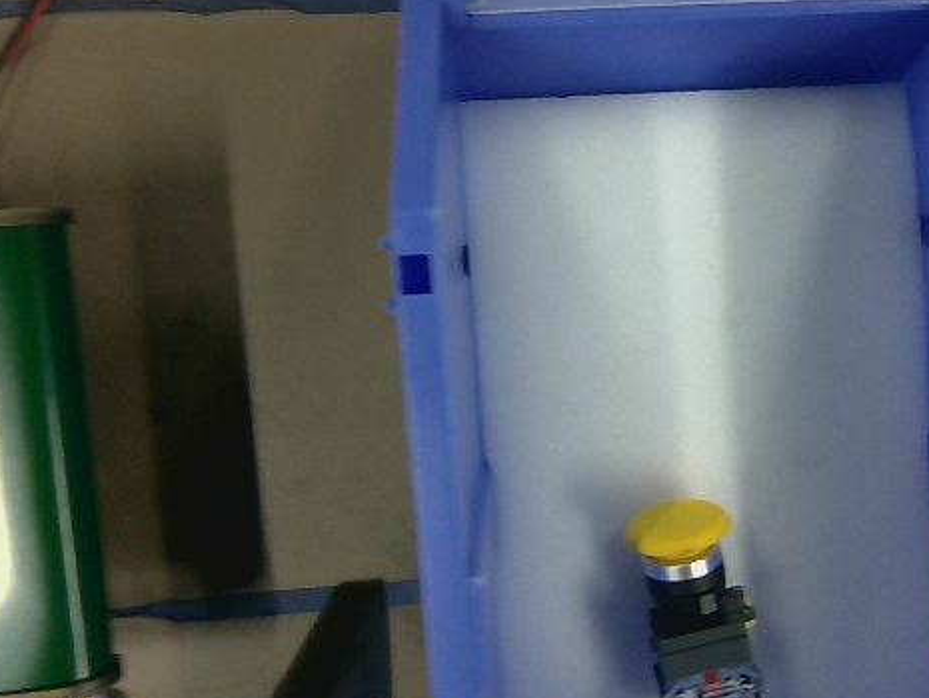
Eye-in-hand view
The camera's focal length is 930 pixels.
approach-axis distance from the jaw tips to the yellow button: 6 inches.
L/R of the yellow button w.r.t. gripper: Right.
